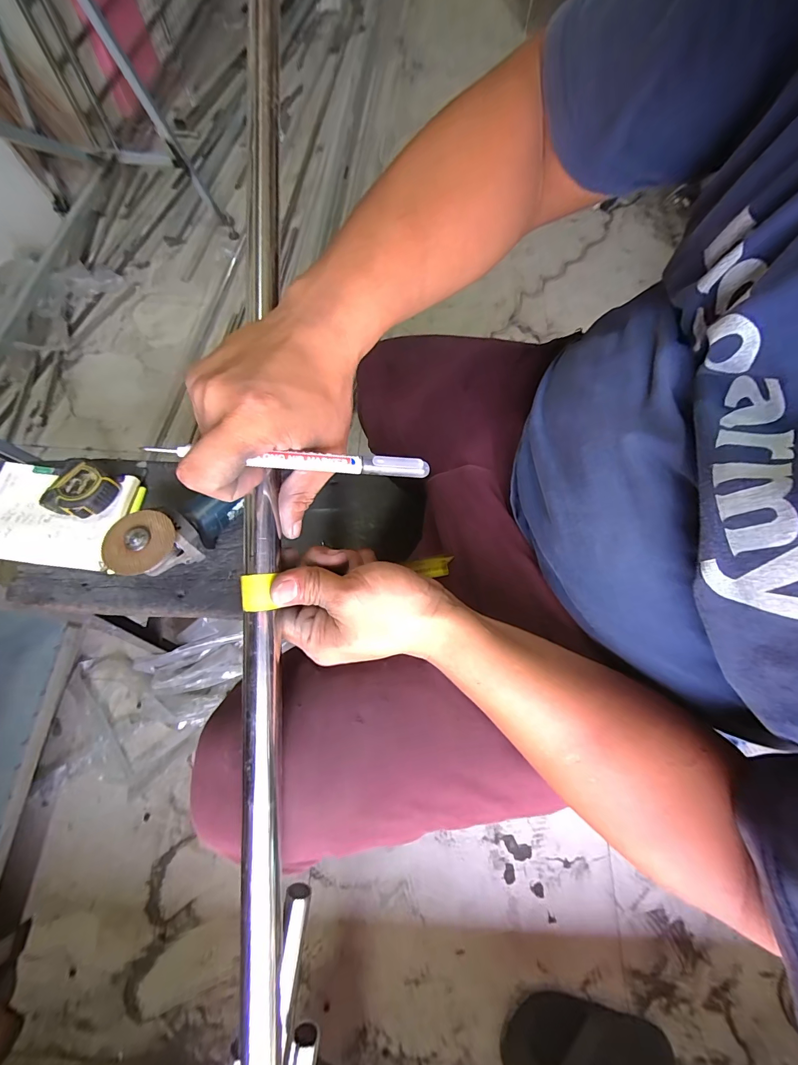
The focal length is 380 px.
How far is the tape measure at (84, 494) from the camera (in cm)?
55.5
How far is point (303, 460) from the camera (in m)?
0.23
